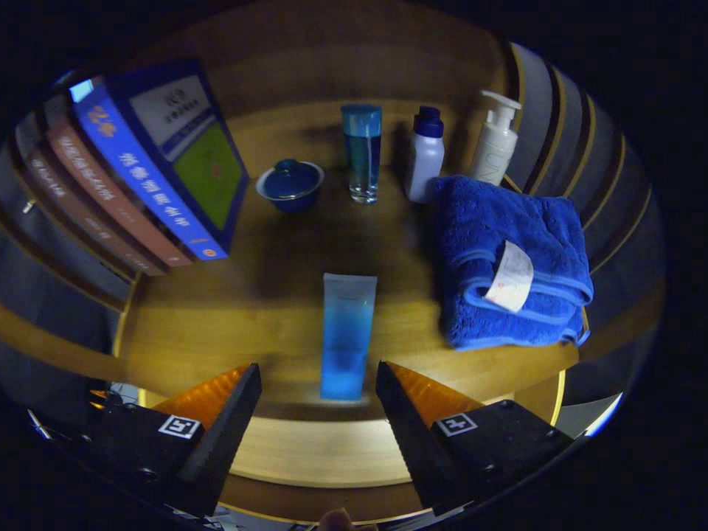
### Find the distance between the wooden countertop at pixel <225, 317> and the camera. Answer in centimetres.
21.1 cm or so.

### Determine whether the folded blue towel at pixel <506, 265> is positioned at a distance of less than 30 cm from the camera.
yes

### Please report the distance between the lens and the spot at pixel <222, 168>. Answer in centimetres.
Maybe 23.5 cm.

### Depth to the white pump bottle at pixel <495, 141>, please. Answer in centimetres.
It's about 19.9 cm away.

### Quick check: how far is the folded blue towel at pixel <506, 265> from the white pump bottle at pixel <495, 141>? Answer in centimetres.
The distance is about 17.2 cm.

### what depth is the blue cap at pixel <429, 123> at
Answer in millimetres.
Approximately 185 mm.

